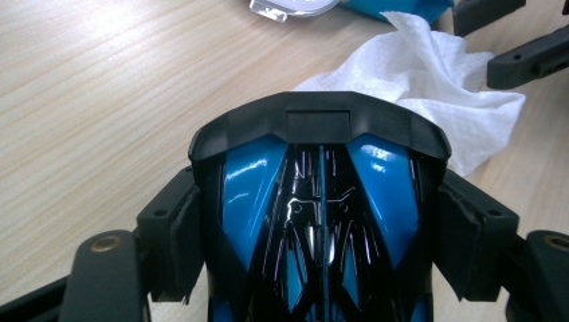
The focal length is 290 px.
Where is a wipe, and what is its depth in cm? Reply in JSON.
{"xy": [414, 69], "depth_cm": 17.2}
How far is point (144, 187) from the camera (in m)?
0.147
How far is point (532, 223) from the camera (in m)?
0.161
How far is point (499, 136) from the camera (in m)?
0.146
